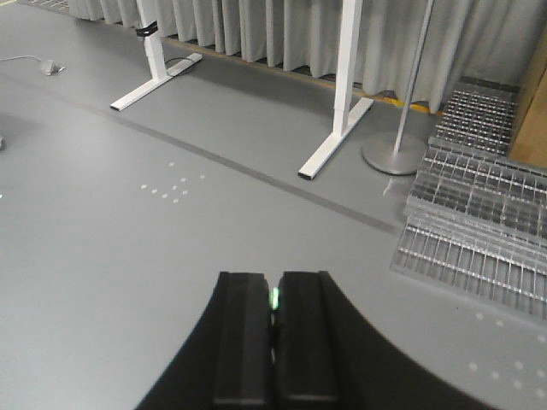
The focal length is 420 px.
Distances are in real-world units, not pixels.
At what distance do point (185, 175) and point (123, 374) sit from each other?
31.05 inches

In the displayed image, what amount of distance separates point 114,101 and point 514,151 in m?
1.753

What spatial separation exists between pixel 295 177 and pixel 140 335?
0.803 m

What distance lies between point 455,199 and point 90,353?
3.872 ft

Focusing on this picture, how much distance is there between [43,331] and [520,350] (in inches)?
50.84

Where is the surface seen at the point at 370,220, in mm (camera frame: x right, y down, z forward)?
(340, 98, 1475)

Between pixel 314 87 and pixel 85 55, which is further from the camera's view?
pixel 85 55

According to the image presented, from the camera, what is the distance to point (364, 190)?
1.589 m

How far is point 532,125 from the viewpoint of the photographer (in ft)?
4.183

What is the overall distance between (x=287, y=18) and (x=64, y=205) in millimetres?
1312

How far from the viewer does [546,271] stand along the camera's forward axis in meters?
1.262

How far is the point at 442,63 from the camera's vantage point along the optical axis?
1790mm

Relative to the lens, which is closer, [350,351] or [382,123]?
[350,351]

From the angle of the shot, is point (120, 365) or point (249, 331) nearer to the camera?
point (249, 331)

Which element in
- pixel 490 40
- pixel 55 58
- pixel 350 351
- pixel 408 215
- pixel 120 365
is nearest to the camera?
pixel 350 351

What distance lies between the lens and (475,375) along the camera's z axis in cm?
107.9

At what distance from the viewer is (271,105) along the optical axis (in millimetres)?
2052

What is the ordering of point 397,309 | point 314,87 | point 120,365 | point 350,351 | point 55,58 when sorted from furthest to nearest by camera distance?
1. point 55,58
2. point 314,87
3. point 397,309
4. point 120,365
5. point 350,351

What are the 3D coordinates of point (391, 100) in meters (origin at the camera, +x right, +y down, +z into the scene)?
(0.576, -0.449, 2.054)

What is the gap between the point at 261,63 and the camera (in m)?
2.338

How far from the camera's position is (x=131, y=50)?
253.3cm

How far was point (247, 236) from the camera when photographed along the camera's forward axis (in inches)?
56.28

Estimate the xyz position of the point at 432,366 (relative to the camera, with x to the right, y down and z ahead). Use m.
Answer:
(0.407, 0.442, 1.087)
